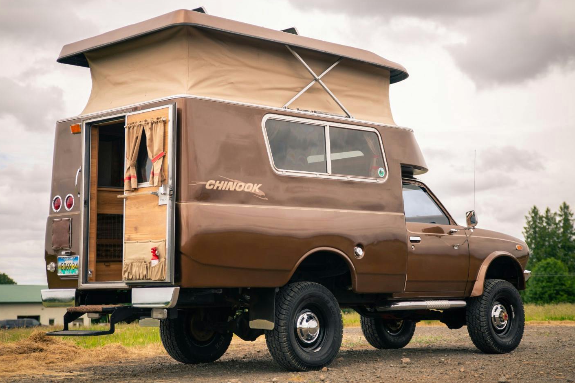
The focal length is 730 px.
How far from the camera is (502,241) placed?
33.2ft

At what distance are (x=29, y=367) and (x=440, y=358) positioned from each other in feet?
16.4

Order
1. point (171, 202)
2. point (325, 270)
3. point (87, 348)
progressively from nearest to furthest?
point (171, 202) → point (325, 270) → point (87, 348)

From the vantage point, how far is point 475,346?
1069 centimetres

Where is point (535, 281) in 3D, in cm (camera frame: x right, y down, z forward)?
(2311, 844, 6771)

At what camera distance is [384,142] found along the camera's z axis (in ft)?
28.9

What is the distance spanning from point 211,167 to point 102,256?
6.31 feet

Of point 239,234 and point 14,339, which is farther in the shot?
point 14,339

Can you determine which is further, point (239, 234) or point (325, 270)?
point (325, 270)

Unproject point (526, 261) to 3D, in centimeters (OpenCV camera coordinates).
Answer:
(339, 99, 1029)

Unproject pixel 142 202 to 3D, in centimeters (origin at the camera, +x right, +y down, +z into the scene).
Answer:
(-140, 10, 704)

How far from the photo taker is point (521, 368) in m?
7.97

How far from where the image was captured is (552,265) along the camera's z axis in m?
69.7

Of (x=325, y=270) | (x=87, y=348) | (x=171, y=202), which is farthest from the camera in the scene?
(x=87, y=348)

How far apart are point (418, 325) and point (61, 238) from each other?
11.3 metres

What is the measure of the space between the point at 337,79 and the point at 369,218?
1.70 meters

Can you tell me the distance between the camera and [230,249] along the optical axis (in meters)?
6.96

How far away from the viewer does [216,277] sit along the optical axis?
6.90 metres

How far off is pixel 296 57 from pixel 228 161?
171cm

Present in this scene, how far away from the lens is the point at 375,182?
27.9ft

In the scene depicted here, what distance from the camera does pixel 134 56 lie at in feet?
25.4

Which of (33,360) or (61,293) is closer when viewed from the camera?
(61,293)

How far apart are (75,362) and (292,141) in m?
4.26
